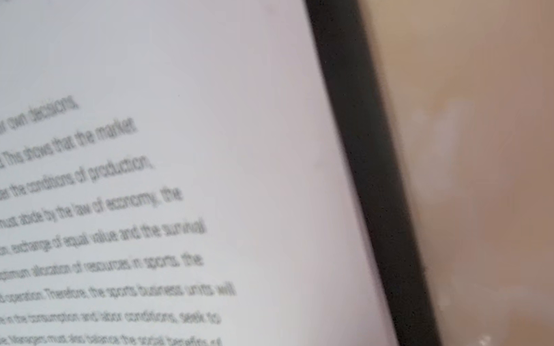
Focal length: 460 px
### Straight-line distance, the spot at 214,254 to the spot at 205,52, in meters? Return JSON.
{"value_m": 0.035}

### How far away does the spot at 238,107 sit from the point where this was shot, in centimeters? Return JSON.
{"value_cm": 7.9}

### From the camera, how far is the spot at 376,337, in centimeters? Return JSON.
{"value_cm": 7.9}

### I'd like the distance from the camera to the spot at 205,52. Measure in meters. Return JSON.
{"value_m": 0.079}

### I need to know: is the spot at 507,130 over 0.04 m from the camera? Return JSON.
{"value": true}

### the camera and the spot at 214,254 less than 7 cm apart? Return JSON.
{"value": false}

